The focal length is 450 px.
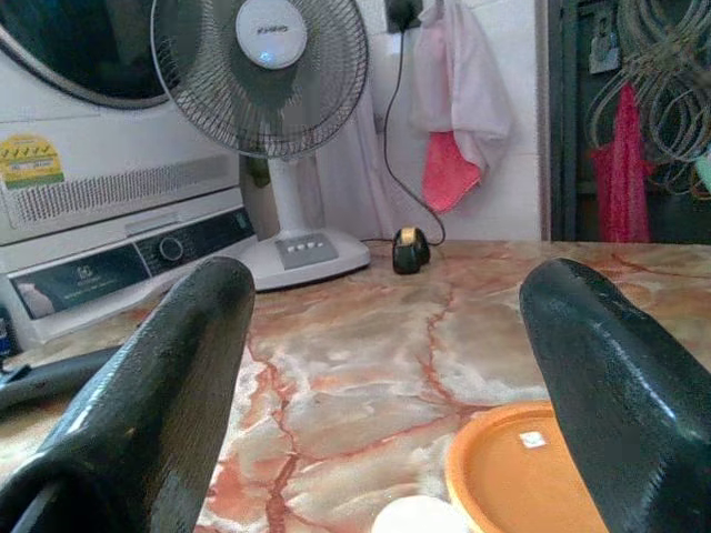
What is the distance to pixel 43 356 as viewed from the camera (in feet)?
2.152

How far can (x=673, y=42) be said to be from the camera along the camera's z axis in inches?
31.27

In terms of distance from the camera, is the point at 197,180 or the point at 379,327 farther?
the point at 197,180

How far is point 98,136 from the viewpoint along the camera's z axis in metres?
0.843

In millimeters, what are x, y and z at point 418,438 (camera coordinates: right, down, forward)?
(48, 148, 379)

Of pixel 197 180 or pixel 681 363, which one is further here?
pixel 197 180

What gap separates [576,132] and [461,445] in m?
0.852

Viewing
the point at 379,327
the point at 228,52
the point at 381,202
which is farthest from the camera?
the point at 381,202

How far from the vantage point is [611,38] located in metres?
0.862

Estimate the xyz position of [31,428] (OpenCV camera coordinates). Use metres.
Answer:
(-0.355, 0.178, 0.478)

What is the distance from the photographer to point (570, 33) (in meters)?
0.878

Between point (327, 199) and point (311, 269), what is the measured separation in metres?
0.364

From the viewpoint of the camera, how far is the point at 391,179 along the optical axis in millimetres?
1038

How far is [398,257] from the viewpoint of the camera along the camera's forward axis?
0.777m

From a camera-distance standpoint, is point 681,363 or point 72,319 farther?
point 72,319

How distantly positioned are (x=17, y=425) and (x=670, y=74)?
43.81 inches

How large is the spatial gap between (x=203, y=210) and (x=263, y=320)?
0.519 meters

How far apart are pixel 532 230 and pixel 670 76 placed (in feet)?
1.184

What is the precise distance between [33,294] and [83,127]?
31.7 centimetres

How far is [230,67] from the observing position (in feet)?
2.382

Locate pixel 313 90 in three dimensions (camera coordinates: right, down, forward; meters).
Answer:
(-0.082, -0.298, 0.774)

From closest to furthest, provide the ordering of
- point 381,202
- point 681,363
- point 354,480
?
point 681,363, point 354,480, point 381,202

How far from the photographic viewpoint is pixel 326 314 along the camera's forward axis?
0.660 metres
